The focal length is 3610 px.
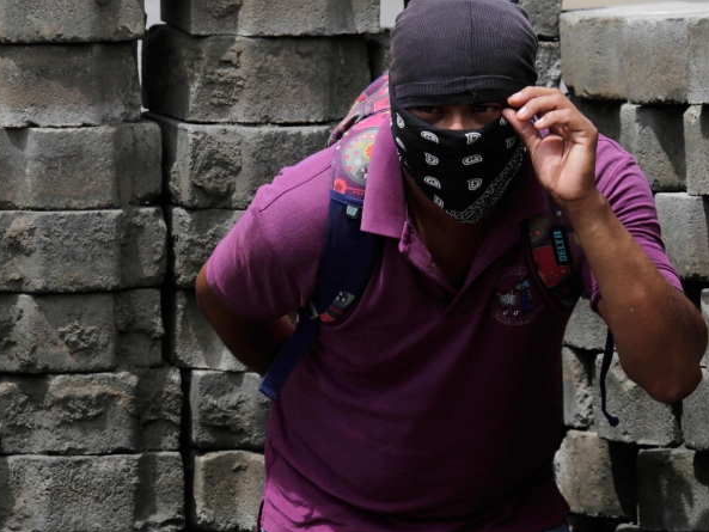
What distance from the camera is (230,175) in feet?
37.5

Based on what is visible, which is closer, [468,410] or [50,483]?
[468,410]

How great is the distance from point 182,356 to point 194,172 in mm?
716

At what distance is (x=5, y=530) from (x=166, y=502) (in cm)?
55

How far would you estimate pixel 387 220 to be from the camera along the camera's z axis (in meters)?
8.37

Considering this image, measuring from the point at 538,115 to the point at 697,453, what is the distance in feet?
11.1

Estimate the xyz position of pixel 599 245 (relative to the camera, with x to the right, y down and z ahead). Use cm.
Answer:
(54, -4, 793)

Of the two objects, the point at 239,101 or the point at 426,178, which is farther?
the point at 239,101

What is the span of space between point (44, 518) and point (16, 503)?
107mm

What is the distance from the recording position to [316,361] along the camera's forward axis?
8990 mm

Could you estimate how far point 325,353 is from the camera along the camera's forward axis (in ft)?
29.2

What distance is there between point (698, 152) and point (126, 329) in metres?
2.10

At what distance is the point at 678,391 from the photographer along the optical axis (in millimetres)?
8382

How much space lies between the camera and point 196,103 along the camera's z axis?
37.4 ft

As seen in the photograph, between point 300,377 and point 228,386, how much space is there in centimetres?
269

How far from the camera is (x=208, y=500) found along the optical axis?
11.9 m

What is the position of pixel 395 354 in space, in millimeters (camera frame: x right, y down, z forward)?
(97, 211, 8610)

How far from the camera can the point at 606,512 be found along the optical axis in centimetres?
1162

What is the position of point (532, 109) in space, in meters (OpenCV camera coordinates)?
(0.39, -0.34, 7.87)

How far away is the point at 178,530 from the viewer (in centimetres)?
1187
